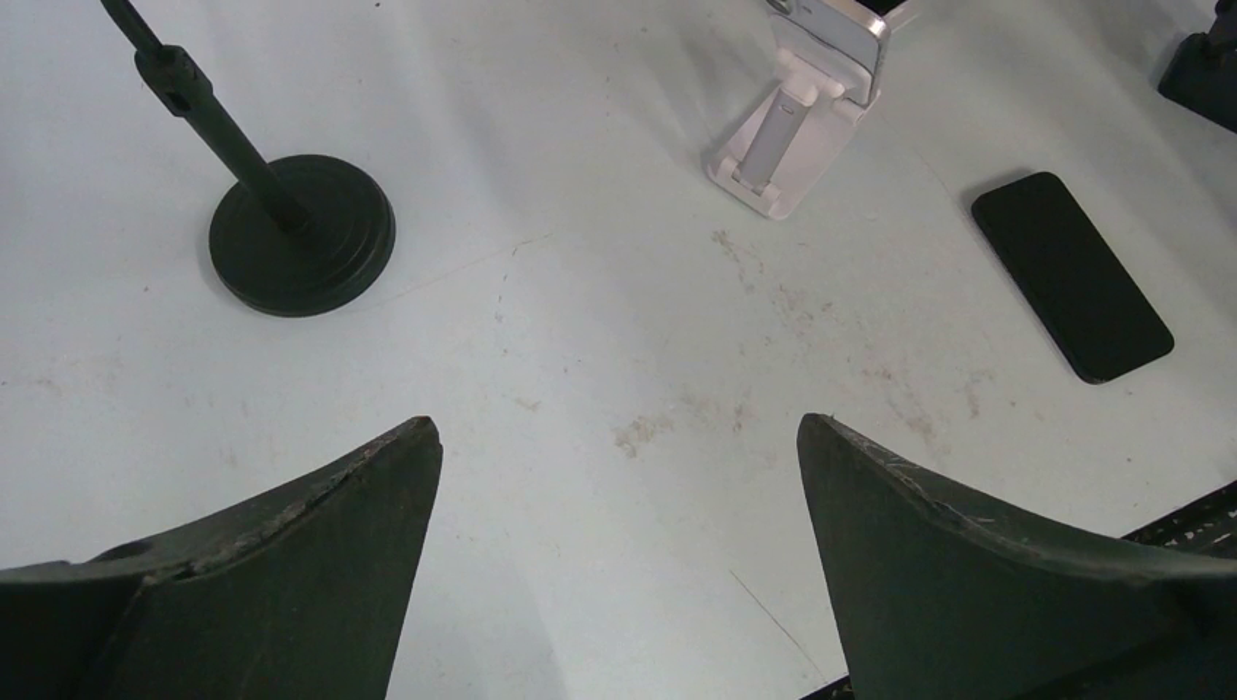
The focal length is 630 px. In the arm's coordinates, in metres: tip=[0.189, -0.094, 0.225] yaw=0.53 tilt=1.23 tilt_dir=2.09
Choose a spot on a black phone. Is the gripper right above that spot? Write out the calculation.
Black phone: pixel (1097, 314)
Where the gripper would land: (603, 516)
Error right in the picture ≈ 0.325 m
Error up in the picture ≈ 0.127 m
Picture right, in the arm's axes = (cos(yaw), sin(yaw)) = (cos(0.53), sin(0.53)) = (0.863, 0.506)
Picture up, in the arm's axes = (-sin(yaw), cos(yaw)) = (-0.506, 0.863)
Move = error right × picture right + error up × picture up = 0.325 × (0.863, 0.506) + 0.127 × (-0.506, 0.863) = (0.216, 0.274) m
New position = tip + move = (0.189, -0.094) + (0.216, 0.274) = (0.405, 0.180) m
Distance to move = √(0.216² + 0.274²) = 0.349 m
Lined up (within 0.02 m)? 0.349 ≥ 0.02, so no
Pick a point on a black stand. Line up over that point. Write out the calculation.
Black stand: pixel (302, 225)
Where the gripper would land: (603, 516)
Error right in the picture ≈ -0.189 m
Error up in the picture ≈ 0.174 m
Picture right, in the arm's axes = (cos(yaw), sin(yaw)) = (cos(0.53), sin(0.53)) = (0.863, 0.506)
Picture up, in the arm's axes = (-sin(yaw), cos(yaw)) = (-0.506, 0.863)
Move = error right × picture right + error up × picture up = -0.189 × (0.863, 0.506) + 0.174 × (-0.506, 0.863) = (-0.251, 0.055) m
New position = tip + move = (0.189, -0.094) + (-0.251, 0.055) = (-0.062, -0.039) m
Distance to move = √((-0.251)² + 0.055²) = 0.257 m
Lined up before moving (within 0.02 m)? 0.257 ≥ 0.02, so no
